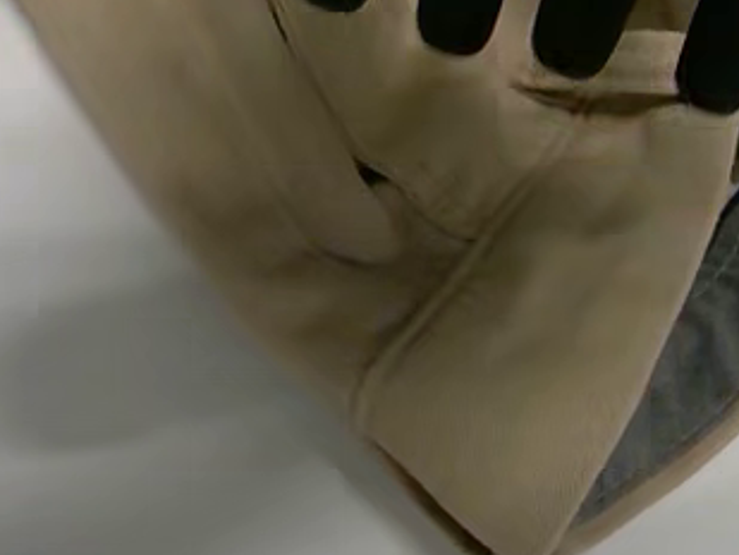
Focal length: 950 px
The camera's distance to point (400, 173) comes out to 22.4 centimetres.
The actual distance between point (407, 202) and point (697, 484) is close to 9.5 centimetres.
Between point (457, 491) and point (692, 450), the nearer to the camera turns out to be point (457, 491).
The image puts point (407, 202) at a depth of 22.4 centimetres.
The distance between the lens and point (666, 474) is 21.7 centimetres.
The vector from point (692, 450) to point (721, 312) has a length of 4.1 centimetres.
The distance between the lens and point (697, 484) is 22.3 centimetres.
